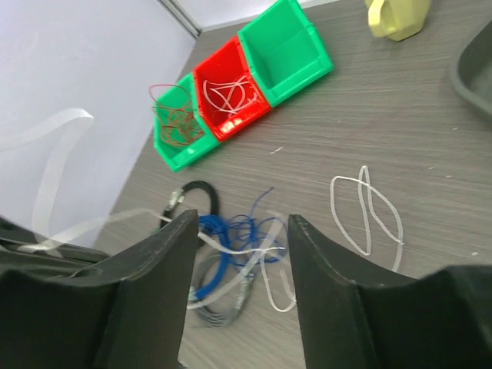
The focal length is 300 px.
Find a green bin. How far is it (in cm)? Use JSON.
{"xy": [282, 45], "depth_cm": 61.1}
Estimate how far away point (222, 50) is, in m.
0.60
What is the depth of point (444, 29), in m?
0.42
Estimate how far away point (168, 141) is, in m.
0.63
